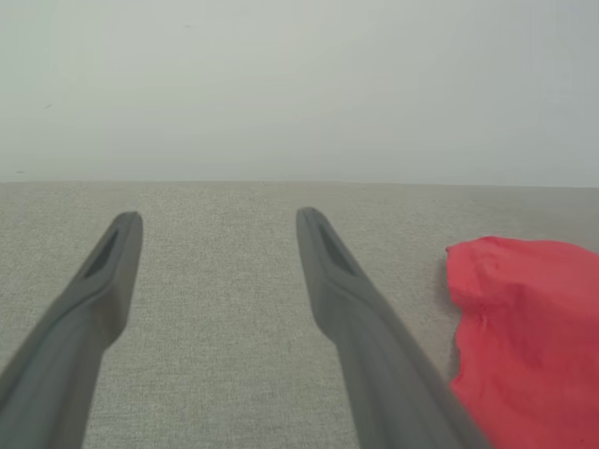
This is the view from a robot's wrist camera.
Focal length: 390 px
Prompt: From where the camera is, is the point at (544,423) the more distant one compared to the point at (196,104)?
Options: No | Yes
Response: No

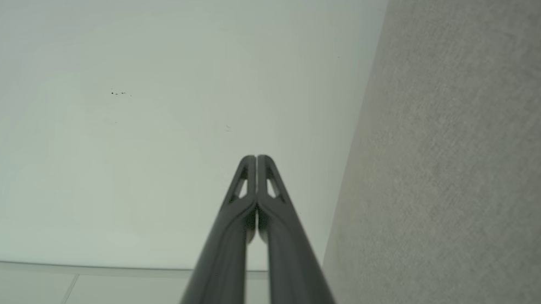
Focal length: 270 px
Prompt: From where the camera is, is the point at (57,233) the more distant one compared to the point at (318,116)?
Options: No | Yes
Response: Yes

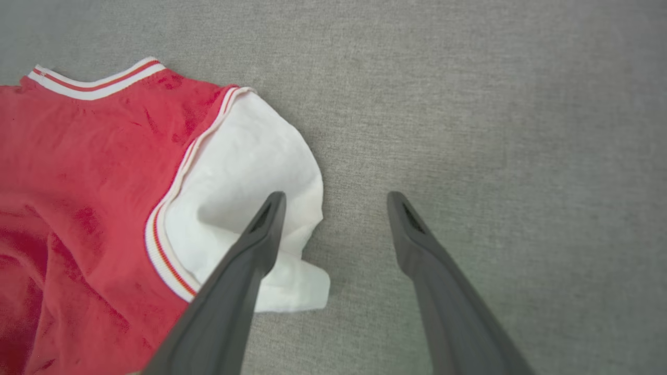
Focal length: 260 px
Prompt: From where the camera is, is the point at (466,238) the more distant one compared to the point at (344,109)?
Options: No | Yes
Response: No

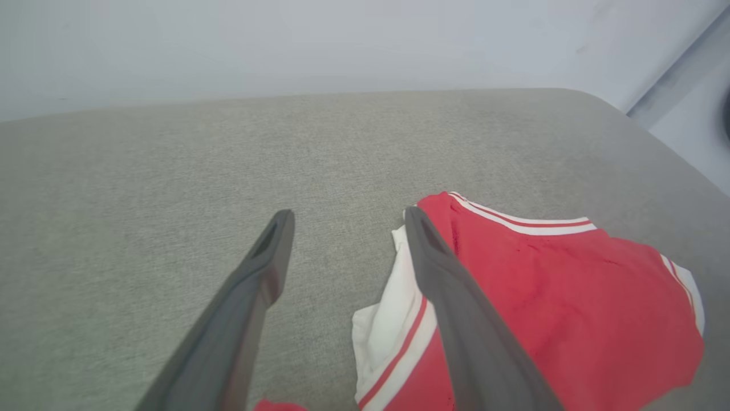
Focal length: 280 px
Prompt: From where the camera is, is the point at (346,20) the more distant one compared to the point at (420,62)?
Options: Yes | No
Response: No

